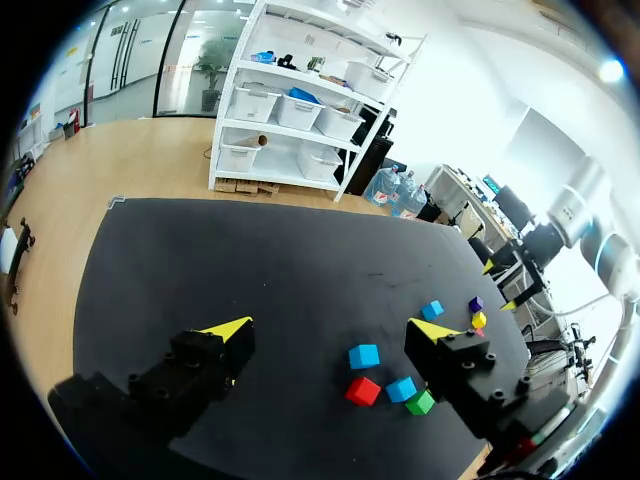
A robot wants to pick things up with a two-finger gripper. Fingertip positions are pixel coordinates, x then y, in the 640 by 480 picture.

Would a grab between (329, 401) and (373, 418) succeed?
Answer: No

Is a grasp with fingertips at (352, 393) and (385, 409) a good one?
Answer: No

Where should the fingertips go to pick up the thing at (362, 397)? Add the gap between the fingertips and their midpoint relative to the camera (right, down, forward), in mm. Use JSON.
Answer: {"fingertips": [[338, 406], [377, 379]], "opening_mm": 74, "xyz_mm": [40, 200, 230]}

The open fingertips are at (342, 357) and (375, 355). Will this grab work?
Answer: Yes

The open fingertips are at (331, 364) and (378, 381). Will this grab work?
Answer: No

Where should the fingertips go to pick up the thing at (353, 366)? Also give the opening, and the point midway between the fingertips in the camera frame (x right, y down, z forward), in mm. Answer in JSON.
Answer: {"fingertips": [[338, 344], [382, 363]], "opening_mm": 78, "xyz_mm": [46, 159, 273]}

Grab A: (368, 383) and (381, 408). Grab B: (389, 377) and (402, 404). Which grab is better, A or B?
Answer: B

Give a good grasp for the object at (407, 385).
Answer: [[391, 379], [402, 402]]

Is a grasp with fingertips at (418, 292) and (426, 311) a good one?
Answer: No

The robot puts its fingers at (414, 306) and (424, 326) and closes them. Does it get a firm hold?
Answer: No

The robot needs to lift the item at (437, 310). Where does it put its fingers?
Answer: [[423, 302], [435, 322]]

